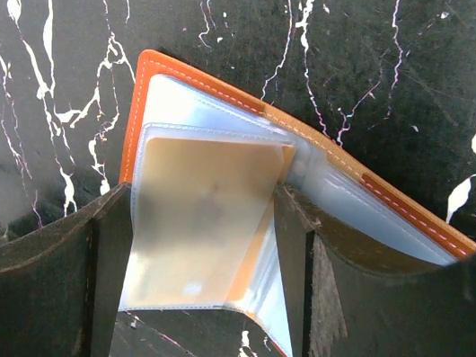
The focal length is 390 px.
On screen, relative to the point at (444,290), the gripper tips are higher.
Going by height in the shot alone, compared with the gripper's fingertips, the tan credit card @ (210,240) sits lower.
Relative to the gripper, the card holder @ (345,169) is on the right.
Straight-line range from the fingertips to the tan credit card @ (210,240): 2.0 cm.
